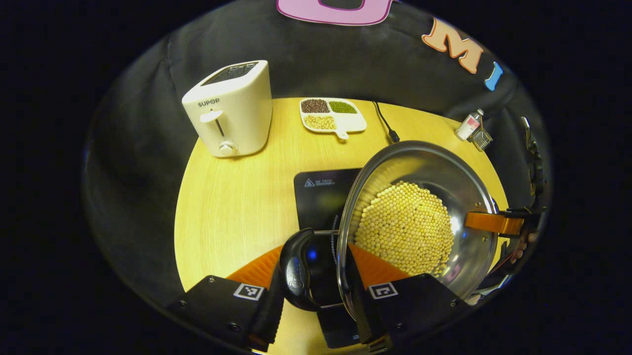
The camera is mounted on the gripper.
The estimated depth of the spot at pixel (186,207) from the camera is 18.7 cm.
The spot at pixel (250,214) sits 20.1 cm from the camera.
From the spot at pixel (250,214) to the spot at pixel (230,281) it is 14.8 cm.
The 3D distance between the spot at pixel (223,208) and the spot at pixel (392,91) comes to 54.5 cm.
